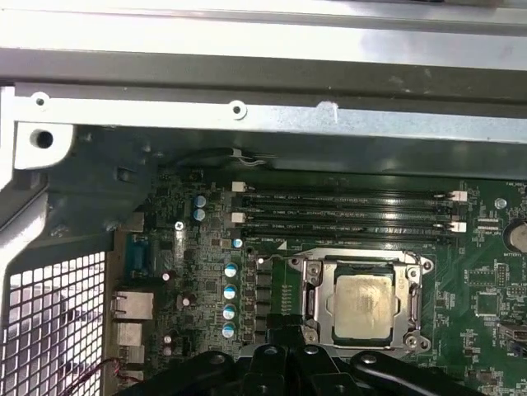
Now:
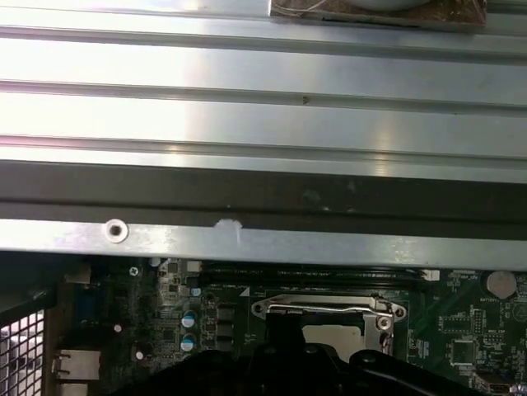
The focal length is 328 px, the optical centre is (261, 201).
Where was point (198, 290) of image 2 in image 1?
[240, 242]
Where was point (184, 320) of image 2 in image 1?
[226, 270]
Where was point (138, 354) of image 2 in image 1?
[185, 301]
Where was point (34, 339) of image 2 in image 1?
[97, 277]
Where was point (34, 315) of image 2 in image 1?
[97, 255]
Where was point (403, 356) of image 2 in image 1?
[431, 308]
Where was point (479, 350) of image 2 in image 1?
[503, 302]
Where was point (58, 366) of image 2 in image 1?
[116, 306]
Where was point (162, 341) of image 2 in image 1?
[205, 292]
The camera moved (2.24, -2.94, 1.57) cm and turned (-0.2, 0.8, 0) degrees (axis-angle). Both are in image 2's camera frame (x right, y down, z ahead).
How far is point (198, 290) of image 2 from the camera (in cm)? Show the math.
Match in image 1: (240, 242)
Lens distortion: small
Corrected for the turn = (240, 242) rotated by (0.2, -0.8, 0) degrees = (235, 241)
Parallax in y = 241 − 290 = -49 px
Pixels from centre = 241 − 201 = 40 px
Depth = (focal length × move down − pixels from centre × move ahead) / parallax = (328 × (-2.94) − 40 × 1.57) / (-49) = (-964.32 − 62.8) / (-49) = -1027.12 / (-49) = 21.0 cm
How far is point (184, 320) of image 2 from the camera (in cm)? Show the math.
Match in image 1: (226, 270)
Lens distortion: small
Corrected for the turn = (226, 270) rotated by (0.2, -0.8, 0) degrees = (221, 269)
Parallax in y = 269 − 320 = -51 px
Pixels from centre = 269 − 201 = 68 px
Depth = (focal length × move down − pixels from centre × move ahead) / parallax = (328 × (-2.94) − 68 × 1.57) / (-51) = (-964.32 − 106.76) / (-51) = -1071.08 / (-51) = 21.0 cm
